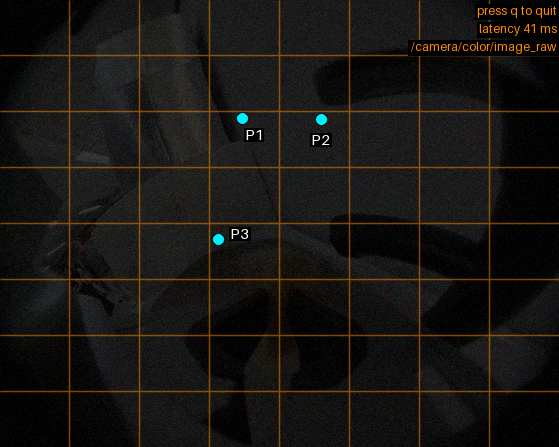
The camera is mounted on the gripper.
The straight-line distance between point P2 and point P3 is 0.351 m.
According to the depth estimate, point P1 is 0.286 m from the camera.
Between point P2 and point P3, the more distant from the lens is point P3.
